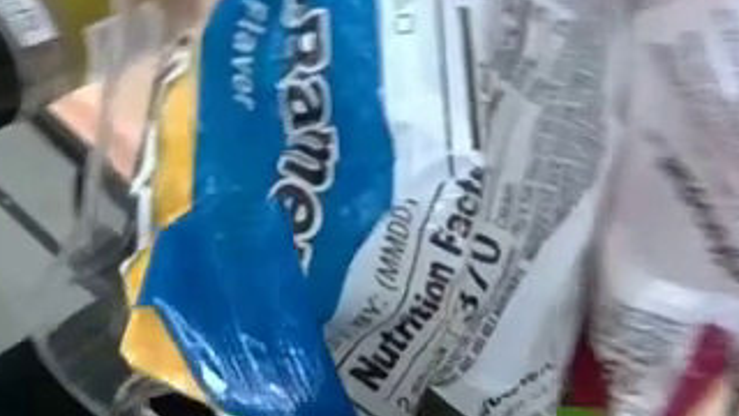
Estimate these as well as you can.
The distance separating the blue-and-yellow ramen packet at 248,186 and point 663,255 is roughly 6.8 cm.
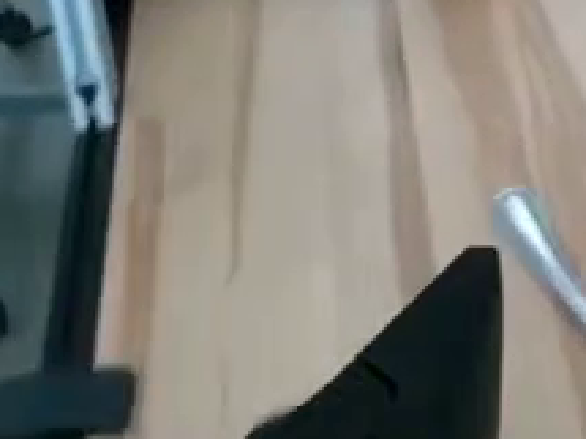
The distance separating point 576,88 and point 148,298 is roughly 21.7 cm.
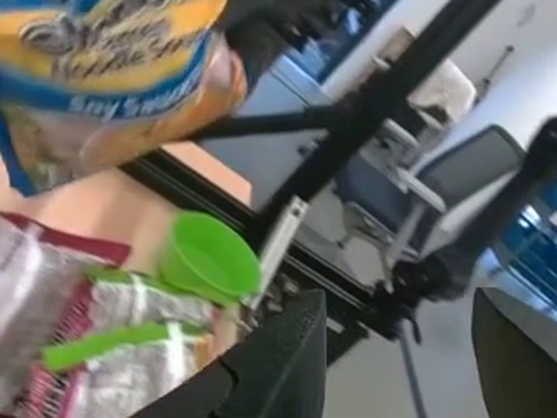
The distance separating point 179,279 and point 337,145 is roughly 24.7 cm.
